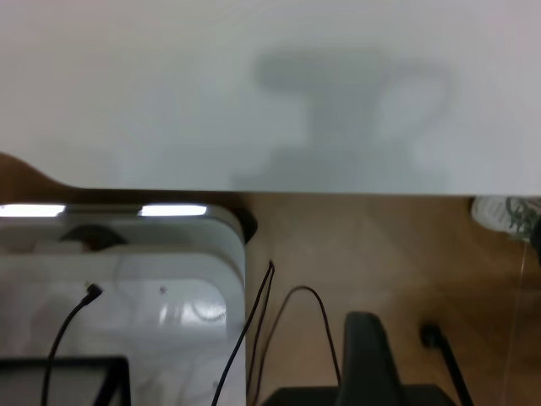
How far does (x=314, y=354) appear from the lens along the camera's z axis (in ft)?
3.464

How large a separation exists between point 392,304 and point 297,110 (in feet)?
2.448

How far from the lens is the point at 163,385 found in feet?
2.513

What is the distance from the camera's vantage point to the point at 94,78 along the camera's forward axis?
0.362m

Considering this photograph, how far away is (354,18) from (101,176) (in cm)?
21.4

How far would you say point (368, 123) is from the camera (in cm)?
38.1

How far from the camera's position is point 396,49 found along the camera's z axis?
14.49 inches

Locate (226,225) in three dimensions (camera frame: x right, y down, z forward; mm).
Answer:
(-55, 26, 724)

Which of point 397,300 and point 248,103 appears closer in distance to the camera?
point 248,103

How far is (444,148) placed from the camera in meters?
0.389

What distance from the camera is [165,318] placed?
73.9 centimetres

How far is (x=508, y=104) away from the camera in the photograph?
1.254 ft

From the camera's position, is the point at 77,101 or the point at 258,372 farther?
the point at 258,372

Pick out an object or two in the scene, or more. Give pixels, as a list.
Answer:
- white box (119, 288)

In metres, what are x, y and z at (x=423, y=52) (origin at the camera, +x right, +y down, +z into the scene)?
(0.113, -0.110, 0.370)

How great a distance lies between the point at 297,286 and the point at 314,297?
1.62 inches

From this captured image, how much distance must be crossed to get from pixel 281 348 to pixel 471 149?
74.7 cm
